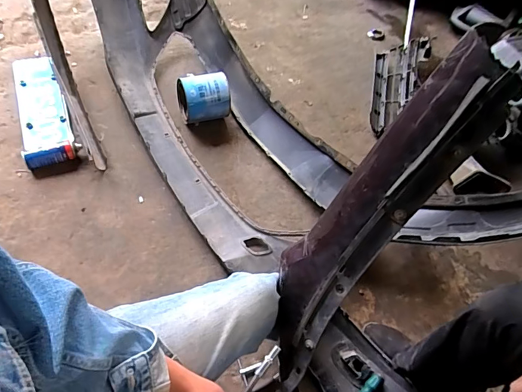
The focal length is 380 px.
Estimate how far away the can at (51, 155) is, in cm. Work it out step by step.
Opposite edges: (23, 157), (81, 147)
True size ≈ 19.6 cm
Size in pixels = √((81 - 23)² + (157 - 147)²) = 59 px
Distance from the camera = focal length · true size / size in pixels = 380 · 19.6 / 59 = 126.2 cm
